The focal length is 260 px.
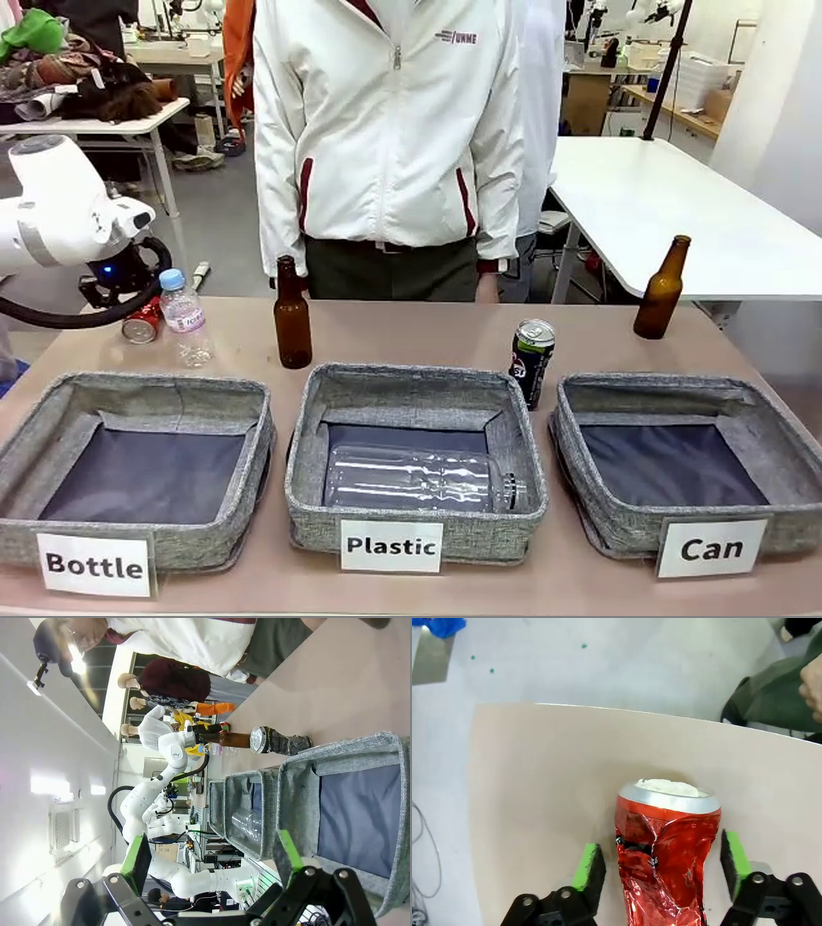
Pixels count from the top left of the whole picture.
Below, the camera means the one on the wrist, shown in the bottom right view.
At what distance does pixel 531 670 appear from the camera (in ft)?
3.405

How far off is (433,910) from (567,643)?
5.390ft

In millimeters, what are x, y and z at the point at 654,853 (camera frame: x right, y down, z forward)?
(17, 37, 113)

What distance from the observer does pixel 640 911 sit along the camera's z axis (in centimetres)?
12.0

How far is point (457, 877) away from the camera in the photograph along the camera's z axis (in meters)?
1.093

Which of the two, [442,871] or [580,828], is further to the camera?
[442,871]

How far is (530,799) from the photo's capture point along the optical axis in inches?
6.16

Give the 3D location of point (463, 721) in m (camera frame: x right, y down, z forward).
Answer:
(-0.721, -0.241, 1.056)

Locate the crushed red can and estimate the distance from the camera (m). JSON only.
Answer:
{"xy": [666, 867], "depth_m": 0.114}

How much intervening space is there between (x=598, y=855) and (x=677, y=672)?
3.423 ft

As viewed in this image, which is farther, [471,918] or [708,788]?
[471,918]

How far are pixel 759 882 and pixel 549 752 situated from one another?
5.13 inches

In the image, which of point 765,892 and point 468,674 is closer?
point 765,892

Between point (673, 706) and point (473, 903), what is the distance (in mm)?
1389

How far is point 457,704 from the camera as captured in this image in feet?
3.445

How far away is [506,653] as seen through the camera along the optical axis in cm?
103.0

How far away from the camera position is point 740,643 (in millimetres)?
997

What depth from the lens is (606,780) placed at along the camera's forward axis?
15.4 centimetres
